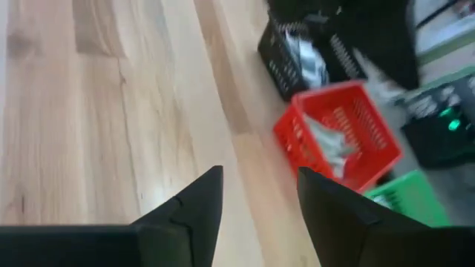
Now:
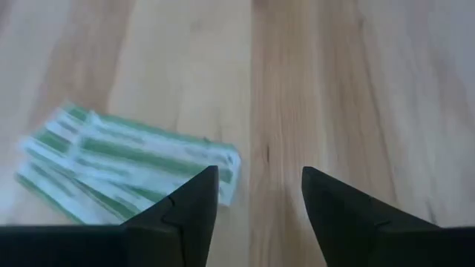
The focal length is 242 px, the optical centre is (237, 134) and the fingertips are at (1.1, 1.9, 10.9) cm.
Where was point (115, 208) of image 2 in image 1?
out of view
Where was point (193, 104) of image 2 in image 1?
out of view
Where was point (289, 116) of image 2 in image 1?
[49, 166]
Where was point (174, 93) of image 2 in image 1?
out of view
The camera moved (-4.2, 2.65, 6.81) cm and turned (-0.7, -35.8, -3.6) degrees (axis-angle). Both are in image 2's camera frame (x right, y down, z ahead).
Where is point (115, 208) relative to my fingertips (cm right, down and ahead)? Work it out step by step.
Same point in image 1: out of view, so can't triangulate
Depth ~ 12.6 cm
Right of the camera = (x - centre x) * depth / focal length = (115 - 237) * 12.6 / 242 = -6.4 cm
Down from the camera = (y - centre y) * depth / focal length = (208 - 134) * 12.6 / 242 = 3.9 cm
From the fingertips = (right, down, depth) - fingertips = (-6.4, 3.9, 12.6) - (1.1, 1.9, 10.9) = (-7.5, 2.0, 1.7) cm
Between the fingers? no
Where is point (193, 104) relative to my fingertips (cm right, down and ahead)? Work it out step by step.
Same point in image 1: out of view, so can't triangulate
Depth ~ 15.4 cm
Right of the camera = (x - centre x) * depth / focal length = (193 - 237) * 15.4 / 242 = -2.8 cm
Down from the camera = (y - centre y) * depth / focal length = (104 - 134) * 15.4 / 242 = -1.9 cm
From the fingertips = (right, down, depth) - fingertips = (-2.8, -1.9, 15.4) - (1.1, 1.9, 10.9) = (-3.9, -3.8, 4.5) cm
Between the fingers? no
